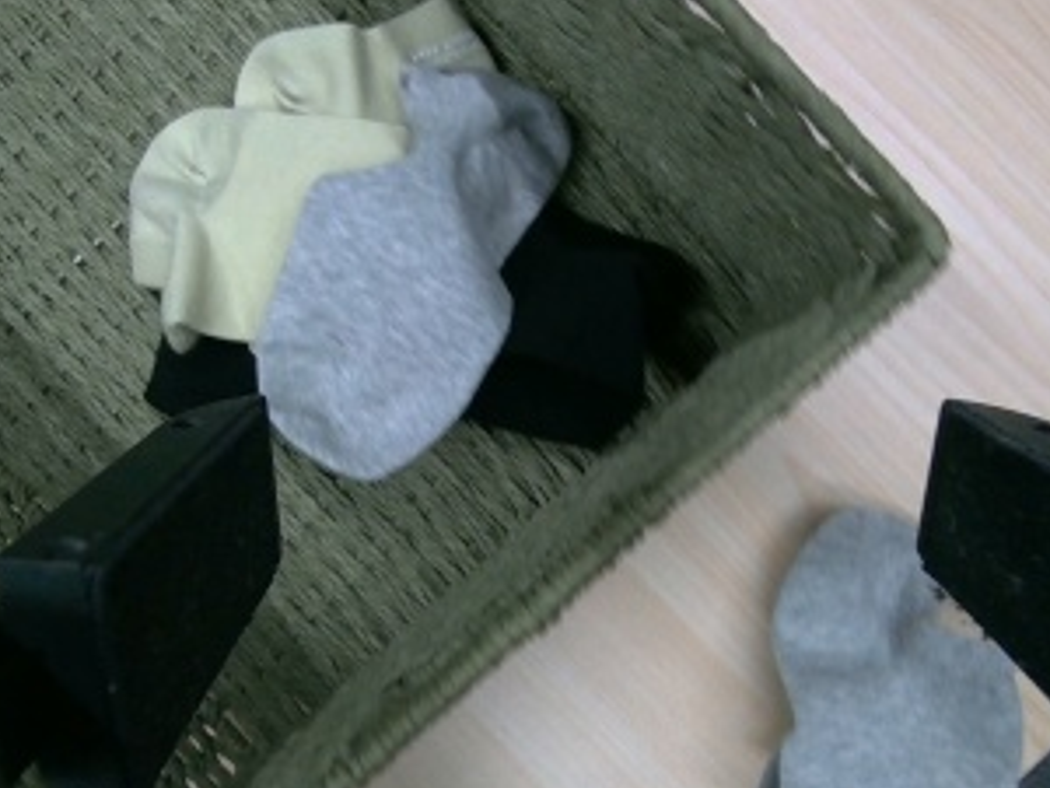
For the cream sock seen at x=323, y=68 to reach the grey sock seen at x=390, y=306, which vertical direction in the image does it need to move?
down
In this gripper camera view, is the grey sock seen at x=390, y=306 too wide to fit between fingers that open to 10cm?
No.
which way should the cream sock seen at x=323, y=68 move sideways to be horizontally centered in the image? one word please.
right
